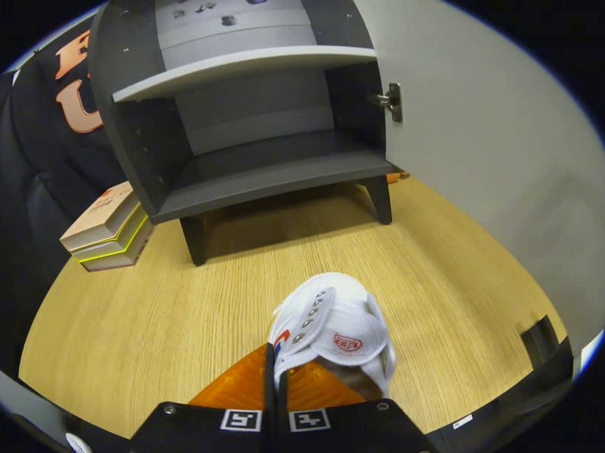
- How far back from the lens is the dark grey shoe cabinet located at [257, 174]?
- 32.9 centimeters
- Next: the spot at pixel [445, 224] or the spot at pixel [113, 99], which is closer to the camera?
- the spot at pixel [113, 99]
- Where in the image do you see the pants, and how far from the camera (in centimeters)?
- I don't see any pants in this image.
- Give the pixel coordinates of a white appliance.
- No white appliance in view, so I can't say.
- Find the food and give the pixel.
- The camera can't see the food from here.
